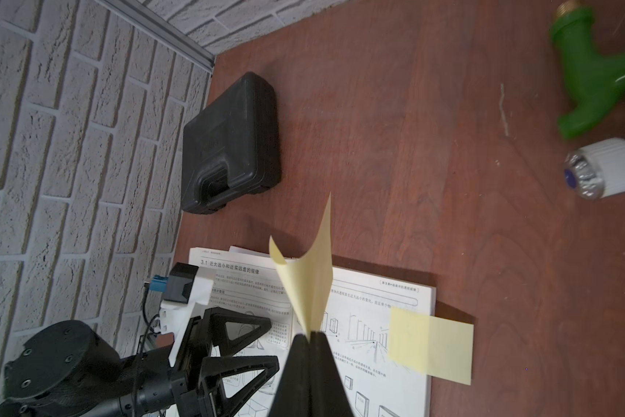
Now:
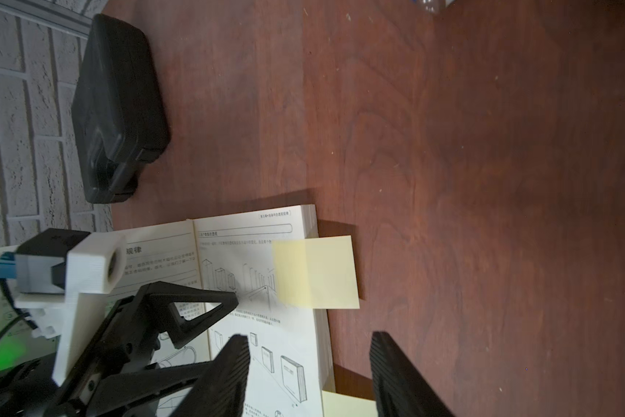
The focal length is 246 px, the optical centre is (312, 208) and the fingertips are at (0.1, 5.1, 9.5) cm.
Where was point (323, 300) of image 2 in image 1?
[438, 370]
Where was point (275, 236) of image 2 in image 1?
[396, 303]
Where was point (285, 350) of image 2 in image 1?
[386, 402]
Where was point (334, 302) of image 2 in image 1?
[447, 374]
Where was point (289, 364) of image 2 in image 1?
[389, 415]
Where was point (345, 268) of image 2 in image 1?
[464, 350]
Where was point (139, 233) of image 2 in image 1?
[259, 260]
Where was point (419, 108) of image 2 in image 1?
[553, 250]
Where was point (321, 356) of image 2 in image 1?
[425, 416]
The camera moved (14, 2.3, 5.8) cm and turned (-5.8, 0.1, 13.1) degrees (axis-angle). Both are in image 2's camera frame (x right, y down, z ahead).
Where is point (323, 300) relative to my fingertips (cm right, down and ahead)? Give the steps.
In image 1: (438, 370)
Lens distortion: small
Without the rotation = (438, 370) rotated by (5.8, -0.1, -13.1) degrees = (460, 306)
Parallax in x = 460 − 323 = 137 px
Pixels from centre = 460 − 312 = 148 px
Depth = (focal length × move right − pixels from centre × move ahead) ÷ parallax = (246 × 14 − 148 × 5.8) ÷ 137 = (3444 − 858.4) ÷ 137 = 2585.6 ÷ 137 = 18.9 cm
Right of the camera ≈ 0.9 cm
Down from the camera ≈ 6.6 cm
Offset = (right, down, depth) − fingertips = (0.9, 6.6, 18.9) − (0.1, 5.1, 9.5) = (0.8, 1.5, 9.4) cm
Would the fingertips close on that exact spot? no
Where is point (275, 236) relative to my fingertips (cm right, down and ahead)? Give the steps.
In image 1: (396, 303)
Lens distortion: small
Without the rotation = (396, 303) rotated by (5.8, -0.1, -13.1) degrees = (409, 255)
Parallax in x = 409 − 275 = 134 px
Pixels from centre = 409 − 312 = 97 px
Depth = (focal length × move right − pixels from centre × move ahead) ÷ parallax = (246 × 14 − 97 × 5.8) ÷ 134 = (3444 − 562.6) ÷ 134 = 2881.4 ÷ 134 = 21.5 cm
Right of the camera ≈ -3.2 cm
Down from the camera ≈ 2.2 cm
Offset = (right, down, depth) − fingertips = (-3.2, 2.2, 21.5) − (0.1, 5.1, 9.5) = (-3.3, -2.9, 12.0) cm
Would the fingertips close on that exact spot? no
